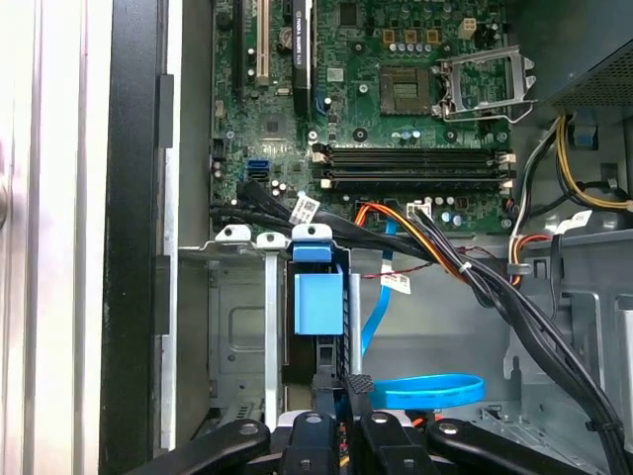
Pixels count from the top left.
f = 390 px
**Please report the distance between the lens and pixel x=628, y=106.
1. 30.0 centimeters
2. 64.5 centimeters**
1.

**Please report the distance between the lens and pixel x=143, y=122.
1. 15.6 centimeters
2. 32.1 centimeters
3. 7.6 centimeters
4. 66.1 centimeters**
1.

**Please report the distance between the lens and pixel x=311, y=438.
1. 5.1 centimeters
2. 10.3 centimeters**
2.

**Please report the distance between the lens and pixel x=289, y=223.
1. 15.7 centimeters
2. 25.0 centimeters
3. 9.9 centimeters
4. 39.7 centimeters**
2.

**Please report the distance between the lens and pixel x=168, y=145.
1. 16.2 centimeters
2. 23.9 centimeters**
1.

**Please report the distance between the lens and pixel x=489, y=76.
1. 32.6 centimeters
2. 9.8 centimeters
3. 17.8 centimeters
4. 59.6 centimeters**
1.

